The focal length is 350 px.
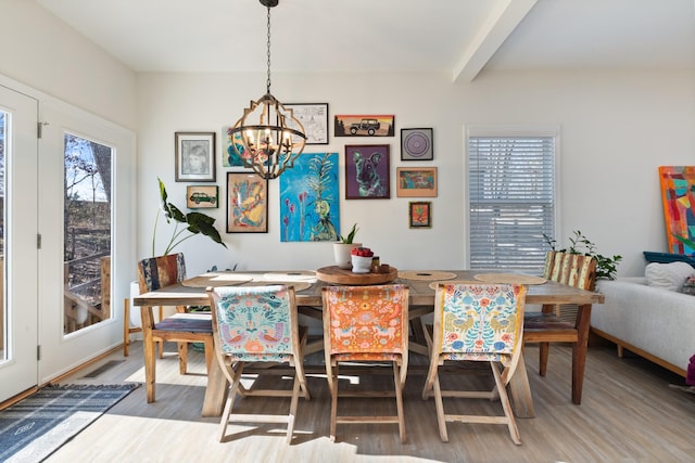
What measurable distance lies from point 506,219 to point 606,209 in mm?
1014

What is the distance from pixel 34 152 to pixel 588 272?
3.93 metres

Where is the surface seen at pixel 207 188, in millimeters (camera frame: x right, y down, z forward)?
(-1441, -448, 3562)

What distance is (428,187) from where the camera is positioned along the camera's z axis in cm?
357

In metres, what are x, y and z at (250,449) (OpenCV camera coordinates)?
(-0.50, 1.12, 1.78)

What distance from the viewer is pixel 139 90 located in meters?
3.56

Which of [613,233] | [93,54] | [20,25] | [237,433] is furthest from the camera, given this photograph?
[613,233]

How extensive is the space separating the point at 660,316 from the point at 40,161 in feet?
14.9

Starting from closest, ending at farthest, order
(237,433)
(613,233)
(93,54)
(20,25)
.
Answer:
1. (237,433)
2. (20,25)
3. (93,54)
4. (613,233)

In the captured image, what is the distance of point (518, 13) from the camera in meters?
2.39

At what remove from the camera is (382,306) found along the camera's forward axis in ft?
5.62

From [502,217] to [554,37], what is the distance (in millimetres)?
1664

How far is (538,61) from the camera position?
11.1 ft

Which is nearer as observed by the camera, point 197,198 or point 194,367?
point 194,367

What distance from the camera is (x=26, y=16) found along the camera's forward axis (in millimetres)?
2391

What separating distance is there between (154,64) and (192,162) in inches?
39.1

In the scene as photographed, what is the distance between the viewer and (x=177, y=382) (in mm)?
2557

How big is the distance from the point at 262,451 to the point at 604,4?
3.69m

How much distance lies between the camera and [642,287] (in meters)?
2.64

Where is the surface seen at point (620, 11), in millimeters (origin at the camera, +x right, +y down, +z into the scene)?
(2051, -1656, 2592)

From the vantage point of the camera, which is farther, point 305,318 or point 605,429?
point 305,318

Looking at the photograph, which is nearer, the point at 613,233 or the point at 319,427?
the point at 319,427

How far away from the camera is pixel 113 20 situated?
8.80 ft
